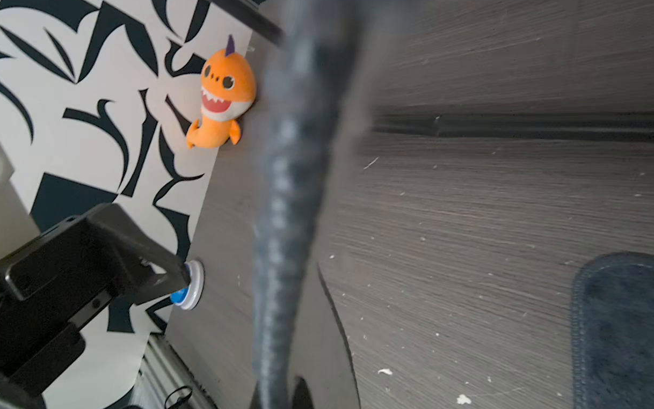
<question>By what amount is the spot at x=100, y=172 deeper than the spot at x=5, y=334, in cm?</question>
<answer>Compared with the spot at x=5, y=334, the spot at x=100, y=172 is farther from the lens by 48.3 centimetres.</answer>
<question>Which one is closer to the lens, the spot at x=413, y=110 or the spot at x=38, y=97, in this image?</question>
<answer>Of the spot at x=413, y=110 and the spot at x=38, y=97, nearest the camera position is the spot at x=413, y=110.</answer>
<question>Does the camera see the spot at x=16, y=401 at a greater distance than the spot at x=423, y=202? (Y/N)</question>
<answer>N</answer>
